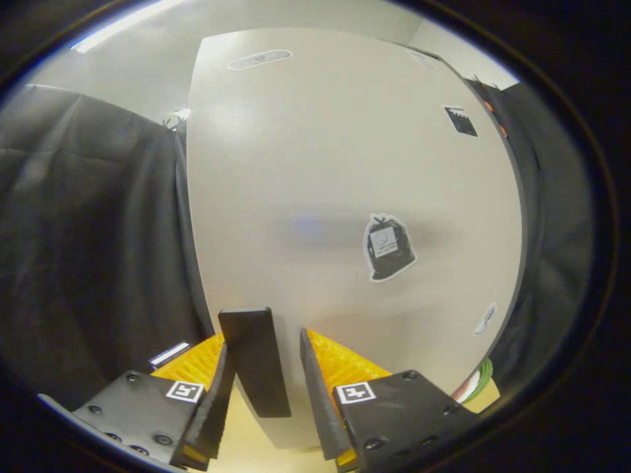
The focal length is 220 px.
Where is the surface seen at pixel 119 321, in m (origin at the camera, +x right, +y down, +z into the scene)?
(-0.651, 0.334, 0.447)

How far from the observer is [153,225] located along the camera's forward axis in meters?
0.680

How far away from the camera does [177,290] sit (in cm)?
72.5

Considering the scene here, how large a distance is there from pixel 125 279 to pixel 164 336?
31.1cm

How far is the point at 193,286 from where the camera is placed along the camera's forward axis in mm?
780

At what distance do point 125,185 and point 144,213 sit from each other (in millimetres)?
158

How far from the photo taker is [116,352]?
38.6 cm

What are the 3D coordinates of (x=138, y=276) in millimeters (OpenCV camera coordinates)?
(-640, 167, 580)

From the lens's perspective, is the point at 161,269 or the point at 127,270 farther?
the point at 161,269

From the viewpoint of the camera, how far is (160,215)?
0.710 metres

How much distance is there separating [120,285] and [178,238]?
342 mm

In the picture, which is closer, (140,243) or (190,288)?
(140,243)

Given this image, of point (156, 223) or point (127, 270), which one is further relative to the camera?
point (156, 223)

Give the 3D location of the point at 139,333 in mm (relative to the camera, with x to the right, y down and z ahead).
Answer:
(-619, 404, 503)

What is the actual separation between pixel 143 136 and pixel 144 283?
71.4 centimetres

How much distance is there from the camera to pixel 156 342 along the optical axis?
0.555 metres

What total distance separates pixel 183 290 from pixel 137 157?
67.8 centimetres

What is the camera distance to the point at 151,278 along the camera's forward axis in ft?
2.098

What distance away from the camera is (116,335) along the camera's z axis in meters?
0.412

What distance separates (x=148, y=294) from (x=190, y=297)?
193 mm

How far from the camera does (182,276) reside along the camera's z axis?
0.755 m
